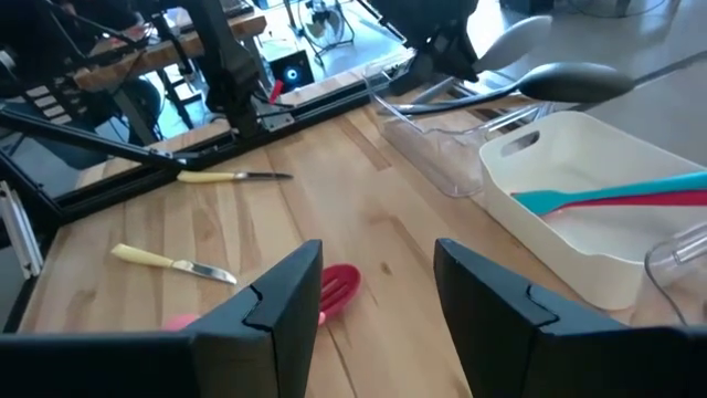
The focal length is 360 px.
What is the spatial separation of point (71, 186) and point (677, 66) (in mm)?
2850

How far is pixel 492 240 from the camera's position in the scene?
1.322ft

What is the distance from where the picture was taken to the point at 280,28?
3504 mm

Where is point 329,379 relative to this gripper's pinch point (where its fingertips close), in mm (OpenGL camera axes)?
(-30, -148, -217)

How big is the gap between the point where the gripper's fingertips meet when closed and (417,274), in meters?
0.295

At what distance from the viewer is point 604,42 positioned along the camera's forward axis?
2404 millimetres

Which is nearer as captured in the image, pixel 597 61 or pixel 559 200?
pixel 559 200

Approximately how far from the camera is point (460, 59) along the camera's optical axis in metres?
0.426

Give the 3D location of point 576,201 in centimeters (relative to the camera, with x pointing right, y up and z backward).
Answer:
(23.3, -0.6, -37.1)

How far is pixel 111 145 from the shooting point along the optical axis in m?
0.570

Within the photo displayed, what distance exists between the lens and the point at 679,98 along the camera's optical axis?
183.8 cm

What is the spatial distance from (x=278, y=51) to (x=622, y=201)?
219.3 centimetres

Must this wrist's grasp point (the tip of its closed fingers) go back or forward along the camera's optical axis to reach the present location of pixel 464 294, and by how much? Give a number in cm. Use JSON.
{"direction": "back", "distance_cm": 2.4}

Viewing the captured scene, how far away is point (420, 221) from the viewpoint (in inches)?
17.63

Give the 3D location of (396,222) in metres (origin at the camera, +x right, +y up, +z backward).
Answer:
(0.056, -0.033, -0.455)

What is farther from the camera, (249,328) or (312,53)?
(312,53)

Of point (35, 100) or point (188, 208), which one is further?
point (35, 100)

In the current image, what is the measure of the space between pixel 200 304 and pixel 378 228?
0.756 ft

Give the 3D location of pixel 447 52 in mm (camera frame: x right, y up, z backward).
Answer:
(111, 164, -411)

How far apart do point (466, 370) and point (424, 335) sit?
27.1cm

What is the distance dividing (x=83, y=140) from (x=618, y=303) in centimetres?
71.0

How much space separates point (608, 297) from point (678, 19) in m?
3.167

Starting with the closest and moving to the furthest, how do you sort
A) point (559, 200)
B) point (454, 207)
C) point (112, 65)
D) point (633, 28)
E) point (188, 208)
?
point (559, 200)
point (454, 207)
point (188, 208)
point (112, 65)
point (633, 28)

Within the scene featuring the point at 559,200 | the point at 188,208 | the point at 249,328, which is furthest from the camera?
the point at 188,208

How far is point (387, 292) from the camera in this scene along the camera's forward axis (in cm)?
38.2

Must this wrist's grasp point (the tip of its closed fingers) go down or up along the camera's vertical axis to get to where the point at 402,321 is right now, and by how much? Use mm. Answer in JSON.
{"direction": "down", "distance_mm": 104}

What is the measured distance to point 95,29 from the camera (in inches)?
58.68
